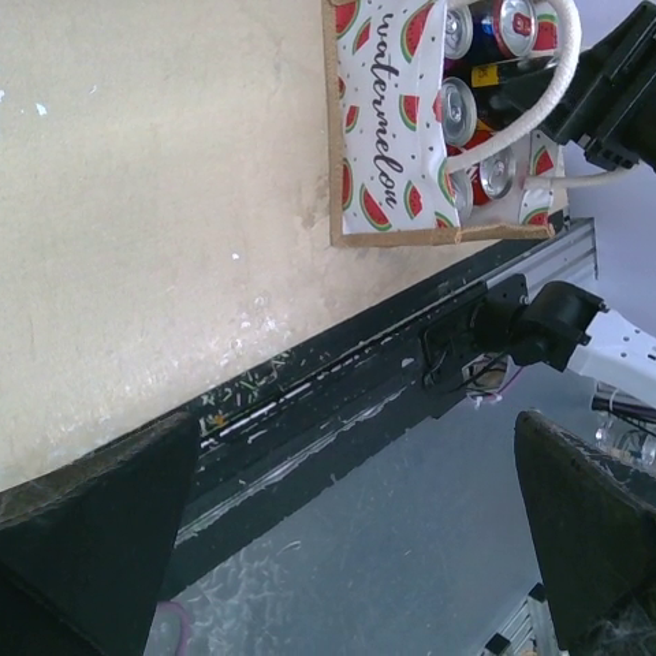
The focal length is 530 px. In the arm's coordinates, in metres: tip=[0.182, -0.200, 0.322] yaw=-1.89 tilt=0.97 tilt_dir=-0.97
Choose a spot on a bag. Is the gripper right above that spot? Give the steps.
Bag: at (392, 178)
Going straight down, the gripper lands at: (80, 328)
Error right in the image ≈ 0.212 m
Error up in the image ≈ 0.116 m
Image right, in the arm's axes = (cos(yaw), sin(yaw)) = (cos(-1.89), sin(-1.89)) = (-0.314, -0.949)
Image up, in the arm's axes = (-sin(yaw), cos(yaw)) = (0.949, -0.314)
Move = error right × image right + error up × image up = 0.212 × (-0.314, -0.949) + 0.116 × (0.949, -0.314) = (0.044, -0.238) m
Target = tip + move = (0.182, -0.200) + (0.044, -0.238) = (0.226, -0.438) m
Distance to move = √(0.044² + (-0.238)²) = 0.242 m
Lined up (within 0.02 m)? 0.242 ≥ 0.02, so no
